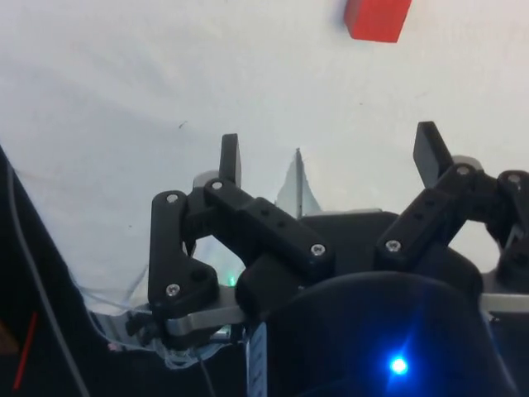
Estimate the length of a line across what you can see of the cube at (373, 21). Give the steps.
Real size ≈ 6.6 cm
Edge pixels: (342, 21), (404, 21)
Size in the image = 404 − 342 = 62 px
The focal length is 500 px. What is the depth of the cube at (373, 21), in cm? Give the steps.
Distance from the camera = focal length × real size / size in the image = 500 × 6.6 / 62 = 53.2 cm
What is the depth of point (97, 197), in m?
0.72
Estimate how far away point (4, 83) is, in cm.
57.7
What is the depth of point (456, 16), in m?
0.55
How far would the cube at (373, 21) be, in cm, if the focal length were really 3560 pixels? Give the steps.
Distance from the camera = focal length × real size / size in the image = 3560 × 6.6 / 62 = 379.0 cm
